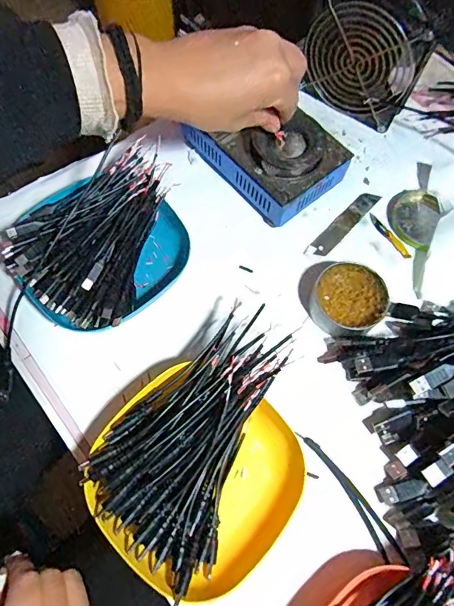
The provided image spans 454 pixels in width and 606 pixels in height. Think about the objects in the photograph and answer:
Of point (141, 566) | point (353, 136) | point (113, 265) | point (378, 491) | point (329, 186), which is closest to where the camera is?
point (141, 566)

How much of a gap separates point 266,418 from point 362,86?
35.3 centimetres

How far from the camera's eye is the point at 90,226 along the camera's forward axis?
0.37 metres

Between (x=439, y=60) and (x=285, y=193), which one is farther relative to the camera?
(x=439, y=60)

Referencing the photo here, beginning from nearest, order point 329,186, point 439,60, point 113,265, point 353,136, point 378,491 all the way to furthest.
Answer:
point 378,491 → point 113,265 → point 329,186 → point 353,136 → point 439,60

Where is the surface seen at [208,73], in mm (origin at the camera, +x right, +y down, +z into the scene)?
(-13, -158, 293)

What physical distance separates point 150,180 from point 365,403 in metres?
0.27

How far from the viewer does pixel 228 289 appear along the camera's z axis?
0.39 metres

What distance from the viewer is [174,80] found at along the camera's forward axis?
0.29 metres

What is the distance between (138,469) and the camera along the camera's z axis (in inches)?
11.48

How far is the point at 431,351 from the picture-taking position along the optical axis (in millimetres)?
334

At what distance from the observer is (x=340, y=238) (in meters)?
0.42

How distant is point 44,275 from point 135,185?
114mm

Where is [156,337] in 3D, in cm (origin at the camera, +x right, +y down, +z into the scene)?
(-6.1, 3.0, 36.8)

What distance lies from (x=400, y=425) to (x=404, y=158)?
290 mm

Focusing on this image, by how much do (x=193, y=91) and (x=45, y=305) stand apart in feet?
0.67

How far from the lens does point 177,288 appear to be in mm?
382

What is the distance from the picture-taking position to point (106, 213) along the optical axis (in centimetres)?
37.9

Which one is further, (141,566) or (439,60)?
(439,60)

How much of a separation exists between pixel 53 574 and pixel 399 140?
51.7 cm

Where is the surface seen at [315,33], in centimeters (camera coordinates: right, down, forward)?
(9.0, -27.4, 43.1)

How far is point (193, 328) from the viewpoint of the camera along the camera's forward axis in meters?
0.38
